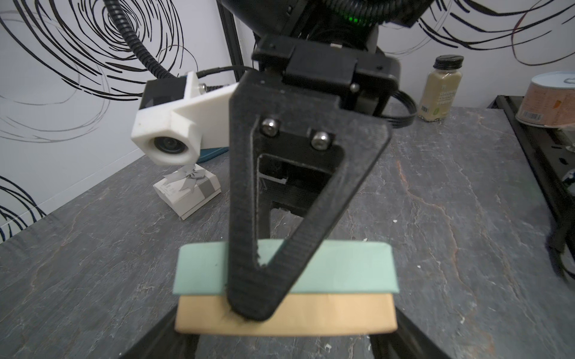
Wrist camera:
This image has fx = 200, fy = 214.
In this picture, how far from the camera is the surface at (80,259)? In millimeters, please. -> 282 mm.
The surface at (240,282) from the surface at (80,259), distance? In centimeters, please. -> 36 cm.
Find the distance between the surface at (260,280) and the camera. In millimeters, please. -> 67 mm.
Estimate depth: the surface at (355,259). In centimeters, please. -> 7 cm.
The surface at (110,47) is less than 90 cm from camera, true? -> Yes.
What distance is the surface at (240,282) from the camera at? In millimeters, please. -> 68 mm.
